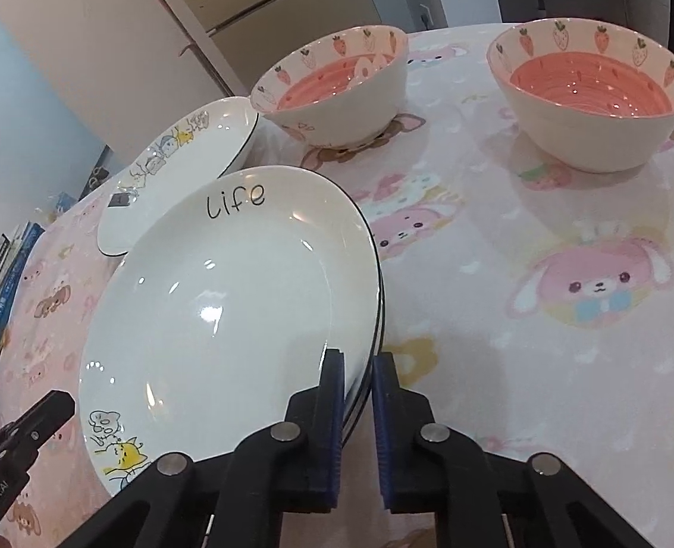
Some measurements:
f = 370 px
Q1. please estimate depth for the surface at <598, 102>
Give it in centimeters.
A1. 17.4 cm

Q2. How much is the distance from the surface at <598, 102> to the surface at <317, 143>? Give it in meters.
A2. 0.196 m

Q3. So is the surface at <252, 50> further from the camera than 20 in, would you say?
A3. Yes

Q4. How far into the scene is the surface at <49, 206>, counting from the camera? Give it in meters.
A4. 2.252 m

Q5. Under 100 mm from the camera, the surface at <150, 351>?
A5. No

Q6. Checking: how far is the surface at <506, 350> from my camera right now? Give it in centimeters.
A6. 14.2 cm

